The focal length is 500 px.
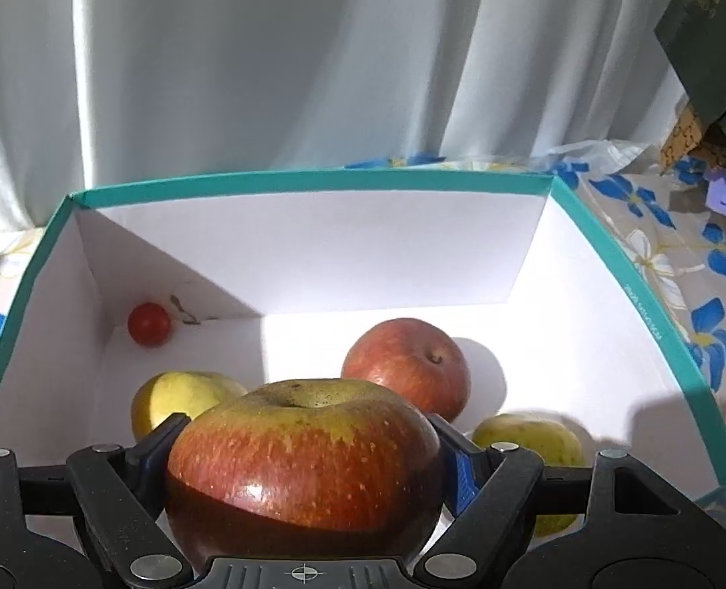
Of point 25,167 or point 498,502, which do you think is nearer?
point 498,502

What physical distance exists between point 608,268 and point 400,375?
0.415ft

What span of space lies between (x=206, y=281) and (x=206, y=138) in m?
0.162

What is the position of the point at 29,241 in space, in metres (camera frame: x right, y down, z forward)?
(-0.283, -0.047, 0.358)

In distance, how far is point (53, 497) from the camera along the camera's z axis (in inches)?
3.05

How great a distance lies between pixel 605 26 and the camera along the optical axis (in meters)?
0.430

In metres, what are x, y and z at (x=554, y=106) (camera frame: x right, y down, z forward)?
(0.215, -0.205, 0.495)

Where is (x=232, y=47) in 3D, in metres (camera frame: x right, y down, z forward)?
(-0.097, -0.194, 0.346)

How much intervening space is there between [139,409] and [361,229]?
158 mm

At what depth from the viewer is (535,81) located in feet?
1.519

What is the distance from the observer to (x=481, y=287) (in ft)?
1.123

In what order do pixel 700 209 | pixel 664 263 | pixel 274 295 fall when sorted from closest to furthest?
pixel 274 295 → pixel 664 263 → pixel 700 209

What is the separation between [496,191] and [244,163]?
243mm

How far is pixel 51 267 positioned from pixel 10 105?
183 millimetres

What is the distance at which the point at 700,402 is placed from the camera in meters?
0.179

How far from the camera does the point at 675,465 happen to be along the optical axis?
187 mm

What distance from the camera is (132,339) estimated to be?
0.983ft

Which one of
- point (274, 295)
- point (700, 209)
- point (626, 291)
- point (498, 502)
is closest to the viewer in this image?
point (498, 502)

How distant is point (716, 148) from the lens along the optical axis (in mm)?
374

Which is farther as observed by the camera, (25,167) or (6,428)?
(25,167)

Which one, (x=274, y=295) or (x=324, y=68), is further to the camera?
(x=324, y=68)

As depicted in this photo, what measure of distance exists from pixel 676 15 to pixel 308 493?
1.734 feet

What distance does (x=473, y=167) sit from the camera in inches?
19.29
